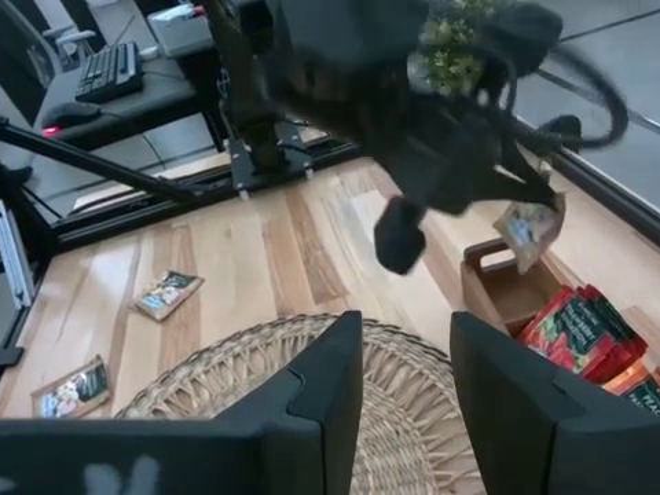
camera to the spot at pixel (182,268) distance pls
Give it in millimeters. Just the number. 605
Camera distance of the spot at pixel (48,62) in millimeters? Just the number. 3220
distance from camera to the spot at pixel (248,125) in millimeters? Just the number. 673
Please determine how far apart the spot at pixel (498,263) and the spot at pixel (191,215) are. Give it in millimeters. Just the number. 472
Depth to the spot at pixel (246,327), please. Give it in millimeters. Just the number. 487
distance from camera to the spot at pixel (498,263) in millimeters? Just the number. 430
